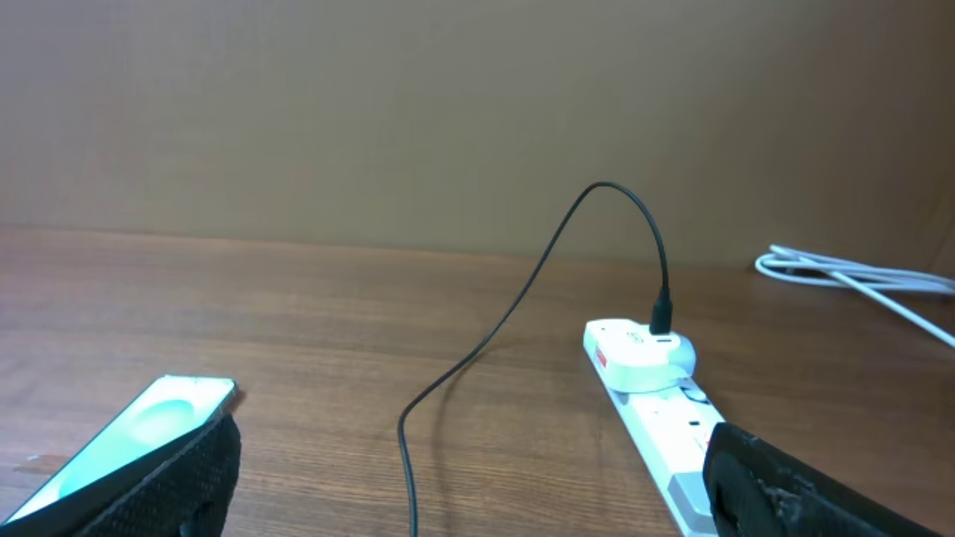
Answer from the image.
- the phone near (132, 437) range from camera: 0.326 m
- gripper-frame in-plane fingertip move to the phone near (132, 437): left by 0.233 m and down by 0.170 m
